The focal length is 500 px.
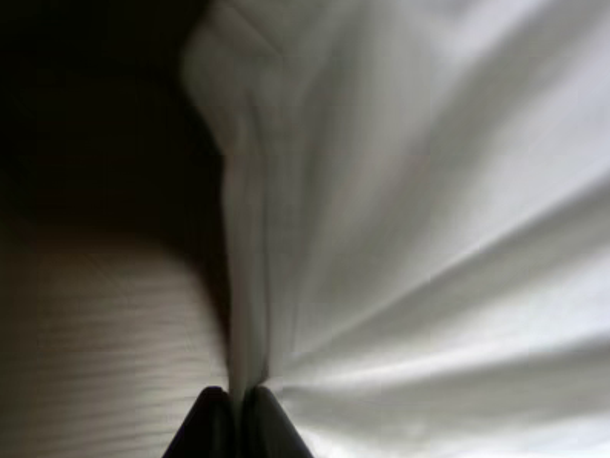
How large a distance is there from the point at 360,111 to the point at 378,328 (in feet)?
0.184

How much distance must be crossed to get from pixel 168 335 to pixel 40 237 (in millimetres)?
39

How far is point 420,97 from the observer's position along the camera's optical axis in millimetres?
126

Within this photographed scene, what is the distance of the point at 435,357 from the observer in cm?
14.4

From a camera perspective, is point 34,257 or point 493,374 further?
point 493,374

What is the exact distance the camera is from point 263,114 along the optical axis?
11.5 cm

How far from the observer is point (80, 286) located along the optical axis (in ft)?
0.363

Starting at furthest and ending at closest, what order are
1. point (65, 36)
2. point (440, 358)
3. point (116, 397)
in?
point (440, 358) > point (116, 397) > point (65, 36)

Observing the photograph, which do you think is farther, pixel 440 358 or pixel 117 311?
pixel 440 358

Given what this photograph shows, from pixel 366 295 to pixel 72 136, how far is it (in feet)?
0.265

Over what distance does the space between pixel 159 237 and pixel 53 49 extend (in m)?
0.046

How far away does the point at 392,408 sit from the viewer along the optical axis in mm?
144

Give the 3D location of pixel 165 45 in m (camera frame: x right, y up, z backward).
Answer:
(-0.030, 0.039, -0.104)

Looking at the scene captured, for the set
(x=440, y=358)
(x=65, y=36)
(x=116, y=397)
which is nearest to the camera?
(x=65, y=36)

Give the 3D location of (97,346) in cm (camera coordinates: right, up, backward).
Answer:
(-5.1, -2.9, -11.6)

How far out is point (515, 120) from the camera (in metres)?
0.136

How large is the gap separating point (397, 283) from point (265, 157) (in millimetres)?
48

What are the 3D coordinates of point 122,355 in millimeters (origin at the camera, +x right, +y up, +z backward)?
(-45, -31, -118)

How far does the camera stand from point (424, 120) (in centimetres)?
12.8

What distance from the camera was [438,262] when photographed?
0.451 feet

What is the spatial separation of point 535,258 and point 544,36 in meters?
0.059

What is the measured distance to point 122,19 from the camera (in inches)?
3.94

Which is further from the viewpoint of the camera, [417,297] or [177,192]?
[417,297]
